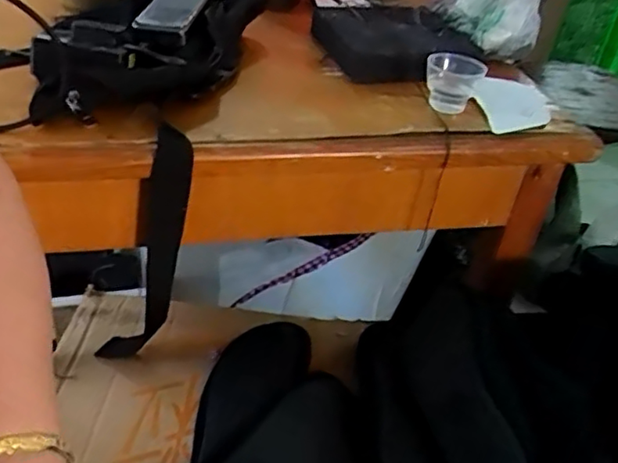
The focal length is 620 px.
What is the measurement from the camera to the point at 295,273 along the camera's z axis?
1.087 metres

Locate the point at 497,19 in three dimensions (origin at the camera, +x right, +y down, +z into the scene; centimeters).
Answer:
(20.8, -23.3, 68.6)

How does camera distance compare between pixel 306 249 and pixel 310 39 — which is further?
pixel 306 249

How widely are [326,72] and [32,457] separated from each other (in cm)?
49.1

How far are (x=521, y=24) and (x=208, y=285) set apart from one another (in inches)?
27.25

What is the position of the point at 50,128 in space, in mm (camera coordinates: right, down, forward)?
(-207, -82, 499)

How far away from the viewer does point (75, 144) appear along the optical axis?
0.493 meters

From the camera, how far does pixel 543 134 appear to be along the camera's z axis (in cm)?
60.4

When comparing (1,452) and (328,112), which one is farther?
(328,112)

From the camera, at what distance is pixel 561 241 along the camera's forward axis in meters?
1.250

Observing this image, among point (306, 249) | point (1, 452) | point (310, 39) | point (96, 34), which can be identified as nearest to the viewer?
point (1, 452)

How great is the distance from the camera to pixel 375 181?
0.575 metres

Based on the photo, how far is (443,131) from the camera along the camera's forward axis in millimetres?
567

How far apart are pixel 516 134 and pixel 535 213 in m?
0.114

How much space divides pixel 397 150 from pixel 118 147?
239 mm

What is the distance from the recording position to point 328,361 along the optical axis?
2.263ft

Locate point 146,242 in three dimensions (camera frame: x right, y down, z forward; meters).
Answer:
(-0.146, 0.010, 0.561)

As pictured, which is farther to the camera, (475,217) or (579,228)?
(579,228)

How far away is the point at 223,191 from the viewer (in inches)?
21.65

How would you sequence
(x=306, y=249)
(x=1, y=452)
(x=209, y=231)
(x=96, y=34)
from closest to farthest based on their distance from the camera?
(x=1, y=452)
(x=96, y=34)
(x=209, y=231)
(x=306, y=249)

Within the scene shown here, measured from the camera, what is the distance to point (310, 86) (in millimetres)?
642

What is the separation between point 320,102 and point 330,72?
0.160ft

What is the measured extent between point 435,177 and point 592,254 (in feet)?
0.809
